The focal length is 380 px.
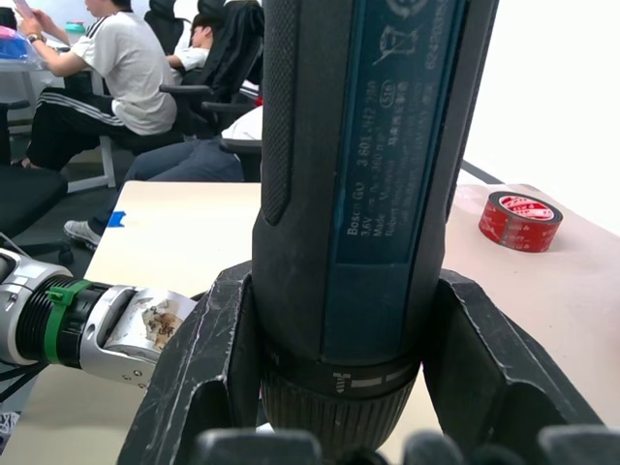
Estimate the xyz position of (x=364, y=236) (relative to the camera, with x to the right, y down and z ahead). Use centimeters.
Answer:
(0.8, 0.1, 6.1)

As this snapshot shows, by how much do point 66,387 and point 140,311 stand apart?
0.370 ft

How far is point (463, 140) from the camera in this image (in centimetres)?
6.3

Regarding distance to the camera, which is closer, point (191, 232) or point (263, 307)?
point (263, 307)

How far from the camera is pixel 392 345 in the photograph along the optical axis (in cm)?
7.0

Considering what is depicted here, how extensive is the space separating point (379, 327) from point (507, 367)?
2.1cm

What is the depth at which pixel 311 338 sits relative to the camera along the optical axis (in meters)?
0.069

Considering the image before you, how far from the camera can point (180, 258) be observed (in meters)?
0.439

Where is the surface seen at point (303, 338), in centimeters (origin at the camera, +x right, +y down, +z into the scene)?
(-0.1, 2.0, 6.9)

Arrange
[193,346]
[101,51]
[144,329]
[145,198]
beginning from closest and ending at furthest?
[193,346], [144,329], [145,198], [101,51]

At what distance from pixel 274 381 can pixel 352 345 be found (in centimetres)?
2.1

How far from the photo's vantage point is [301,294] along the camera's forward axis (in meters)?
0.066

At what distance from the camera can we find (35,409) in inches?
10.47

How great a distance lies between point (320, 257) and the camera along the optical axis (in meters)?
0.062

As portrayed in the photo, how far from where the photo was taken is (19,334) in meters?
0.225

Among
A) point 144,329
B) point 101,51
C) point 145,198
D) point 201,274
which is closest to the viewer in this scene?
point 144,329

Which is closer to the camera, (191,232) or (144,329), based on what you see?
(144,329)

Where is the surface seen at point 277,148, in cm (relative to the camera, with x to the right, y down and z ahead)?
(-0.5, -1.3, 6.1)

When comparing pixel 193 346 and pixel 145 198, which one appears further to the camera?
pixel 145 198

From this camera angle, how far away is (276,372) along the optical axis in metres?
0.077

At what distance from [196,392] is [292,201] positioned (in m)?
0.032

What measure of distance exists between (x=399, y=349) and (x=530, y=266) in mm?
519
